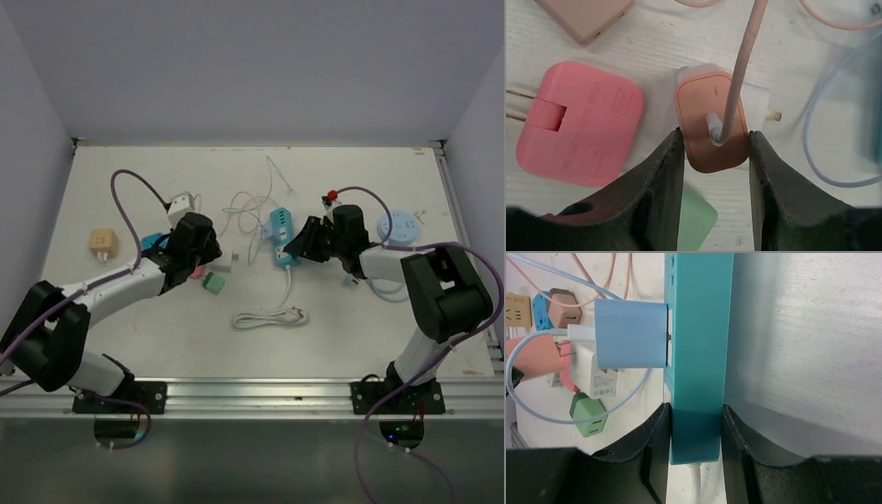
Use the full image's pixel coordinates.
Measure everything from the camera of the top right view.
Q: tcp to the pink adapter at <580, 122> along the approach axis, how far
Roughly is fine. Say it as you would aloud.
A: Three centimetres
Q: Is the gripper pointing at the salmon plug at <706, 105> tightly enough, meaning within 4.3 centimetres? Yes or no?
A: Yes
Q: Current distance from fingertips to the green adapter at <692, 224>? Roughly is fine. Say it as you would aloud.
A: Eight centimetres
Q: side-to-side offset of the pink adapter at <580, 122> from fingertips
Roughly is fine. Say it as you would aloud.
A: Eight centimetres left
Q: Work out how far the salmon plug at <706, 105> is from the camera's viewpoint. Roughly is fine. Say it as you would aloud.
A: Fourteen centimetres
